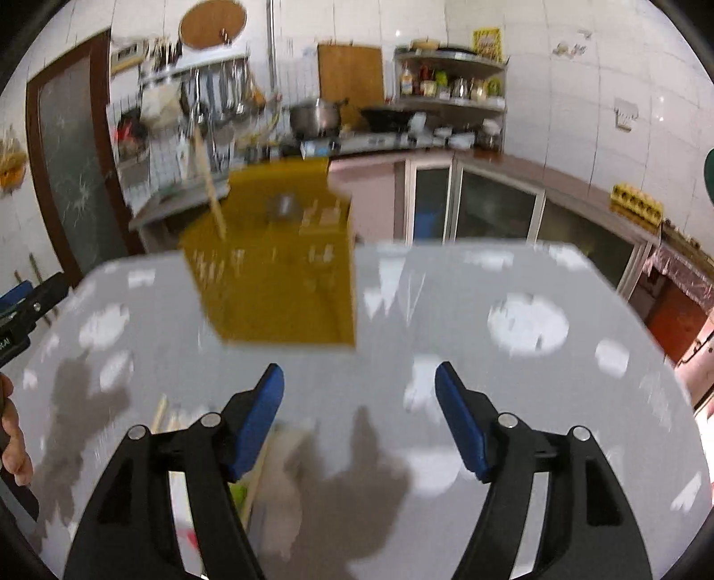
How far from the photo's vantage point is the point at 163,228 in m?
0.895

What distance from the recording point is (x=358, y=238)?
1.350 metres

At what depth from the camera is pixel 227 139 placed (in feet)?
3.801

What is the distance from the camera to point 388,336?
27.7cm

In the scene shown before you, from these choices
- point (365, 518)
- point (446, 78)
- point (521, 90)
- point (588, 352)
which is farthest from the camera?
point (446, 78)

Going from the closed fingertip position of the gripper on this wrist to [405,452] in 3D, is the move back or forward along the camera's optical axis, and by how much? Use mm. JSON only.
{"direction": "forward", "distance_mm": 50}

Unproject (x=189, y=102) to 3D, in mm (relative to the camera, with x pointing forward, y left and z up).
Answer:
(935, 847, 955)

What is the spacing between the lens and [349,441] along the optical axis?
189 millimetres

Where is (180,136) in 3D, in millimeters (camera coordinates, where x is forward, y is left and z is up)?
(1020, 908, 800)

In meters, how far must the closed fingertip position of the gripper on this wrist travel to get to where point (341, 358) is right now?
0.131

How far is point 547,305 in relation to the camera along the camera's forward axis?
29.6cm

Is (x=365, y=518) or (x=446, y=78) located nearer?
(x=365, y=518)

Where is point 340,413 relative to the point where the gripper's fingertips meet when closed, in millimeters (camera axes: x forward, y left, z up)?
(81, 15, -62)

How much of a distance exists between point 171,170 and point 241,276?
1.421 metres

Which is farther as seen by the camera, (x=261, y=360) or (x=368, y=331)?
(x=368, y=331)

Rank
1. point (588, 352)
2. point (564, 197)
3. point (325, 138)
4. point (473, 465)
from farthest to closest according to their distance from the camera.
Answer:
point (325, 138) > point (564, 197) > point (588, 352) > point (473, 465)

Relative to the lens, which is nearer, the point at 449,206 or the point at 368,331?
the point at 368,331

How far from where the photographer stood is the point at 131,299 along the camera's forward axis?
339 mm

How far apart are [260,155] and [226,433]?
1441mm

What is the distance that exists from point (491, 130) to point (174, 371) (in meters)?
1.945

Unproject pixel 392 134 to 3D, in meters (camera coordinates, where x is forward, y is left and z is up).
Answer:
(1.155, -0.163, 0.756)

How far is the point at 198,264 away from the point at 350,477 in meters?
0.215

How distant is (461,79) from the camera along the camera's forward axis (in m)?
1.273

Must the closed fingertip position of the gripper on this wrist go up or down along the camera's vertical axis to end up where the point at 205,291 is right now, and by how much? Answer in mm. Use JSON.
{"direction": "up", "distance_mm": 38}

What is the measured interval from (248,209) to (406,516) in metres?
0.304

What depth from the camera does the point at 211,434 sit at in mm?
66

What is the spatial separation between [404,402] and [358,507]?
3.78 inches
